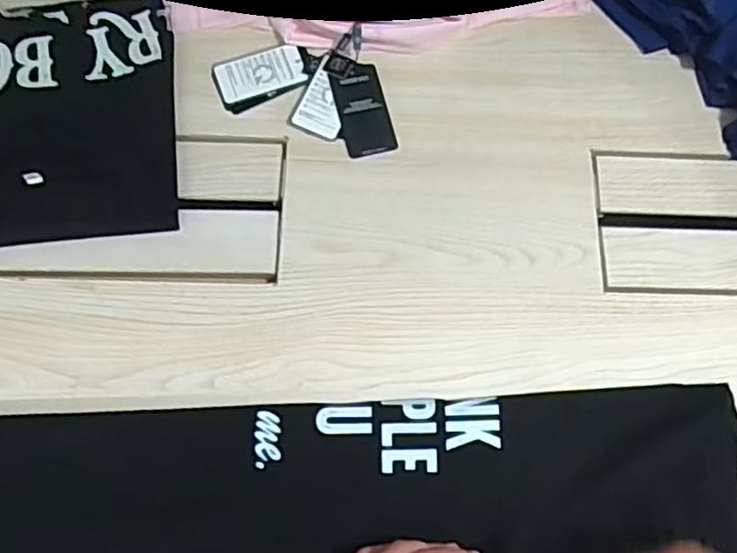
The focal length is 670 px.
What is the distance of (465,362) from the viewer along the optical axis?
596 millimetres

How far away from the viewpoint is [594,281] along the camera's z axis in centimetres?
61.9

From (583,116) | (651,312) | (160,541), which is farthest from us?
(583,116)

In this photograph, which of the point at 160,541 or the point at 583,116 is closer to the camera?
the point at 160,541

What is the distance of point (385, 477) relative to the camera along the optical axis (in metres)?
0.558

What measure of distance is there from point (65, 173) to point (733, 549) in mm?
662

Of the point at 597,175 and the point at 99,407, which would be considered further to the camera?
the point at 597,175

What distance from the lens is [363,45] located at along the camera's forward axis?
0.680 m

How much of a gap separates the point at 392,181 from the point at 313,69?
0.481 ft

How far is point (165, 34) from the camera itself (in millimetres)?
669

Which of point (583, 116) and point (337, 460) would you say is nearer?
point (337, 460)

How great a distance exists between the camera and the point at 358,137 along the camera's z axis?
66.6cm

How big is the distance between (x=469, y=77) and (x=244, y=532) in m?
0.479

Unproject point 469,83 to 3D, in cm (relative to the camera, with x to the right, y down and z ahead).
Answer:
(10.4, -19.8, 68.3)

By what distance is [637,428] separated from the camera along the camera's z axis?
556 millimetres

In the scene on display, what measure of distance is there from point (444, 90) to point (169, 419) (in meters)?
0.408

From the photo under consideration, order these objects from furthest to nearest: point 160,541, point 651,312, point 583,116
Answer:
point 583,116 > point 651,312 > point 160,541

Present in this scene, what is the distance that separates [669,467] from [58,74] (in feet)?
2.138

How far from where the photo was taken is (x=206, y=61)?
682mm

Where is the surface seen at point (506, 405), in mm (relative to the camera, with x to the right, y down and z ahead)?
(118, 110, 568)

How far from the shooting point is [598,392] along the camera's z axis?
567 millimetres

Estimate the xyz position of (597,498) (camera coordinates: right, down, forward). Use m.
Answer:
(0.188, 0.182, 0.540)

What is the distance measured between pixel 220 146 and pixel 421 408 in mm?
318
